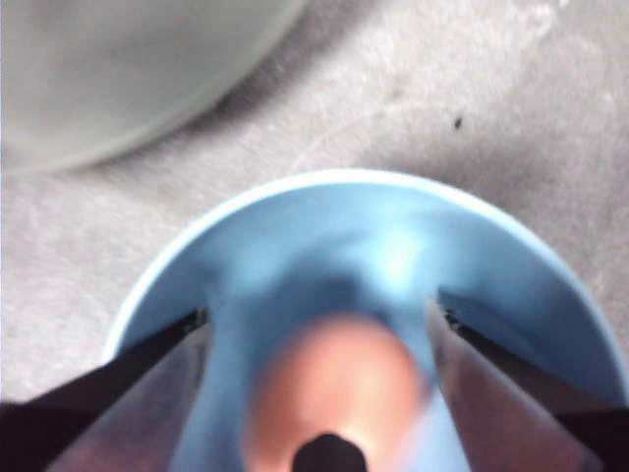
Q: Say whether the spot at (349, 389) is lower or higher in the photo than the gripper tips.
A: lower
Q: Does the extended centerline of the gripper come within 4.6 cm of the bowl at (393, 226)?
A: yes
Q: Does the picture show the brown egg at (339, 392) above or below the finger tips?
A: below
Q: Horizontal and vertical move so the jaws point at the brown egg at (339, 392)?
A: right 0.5 cm / down 0.9 cm
